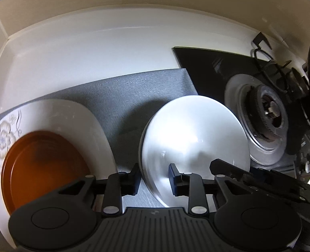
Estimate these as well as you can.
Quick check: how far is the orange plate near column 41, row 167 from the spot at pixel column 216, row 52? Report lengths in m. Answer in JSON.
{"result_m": 0.394}
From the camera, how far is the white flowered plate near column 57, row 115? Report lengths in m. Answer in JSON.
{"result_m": 0.155}
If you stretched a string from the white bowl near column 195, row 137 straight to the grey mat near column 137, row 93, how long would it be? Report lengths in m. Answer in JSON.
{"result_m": 0.103}
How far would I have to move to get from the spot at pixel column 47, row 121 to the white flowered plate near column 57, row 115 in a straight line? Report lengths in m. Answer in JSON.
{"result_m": 0.017}
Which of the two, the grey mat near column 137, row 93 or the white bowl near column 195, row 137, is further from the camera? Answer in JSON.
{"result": "grey mat"}
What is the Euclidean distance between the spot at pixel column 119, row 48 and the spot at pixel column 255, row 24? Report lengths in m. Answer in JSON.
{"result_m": 0.418}
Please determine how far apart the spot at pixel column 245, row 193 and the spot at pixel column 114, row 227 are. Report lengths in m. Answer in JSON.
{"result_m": 0.071}
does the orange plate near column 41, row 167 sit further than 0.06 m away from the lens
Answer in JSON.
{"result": true}
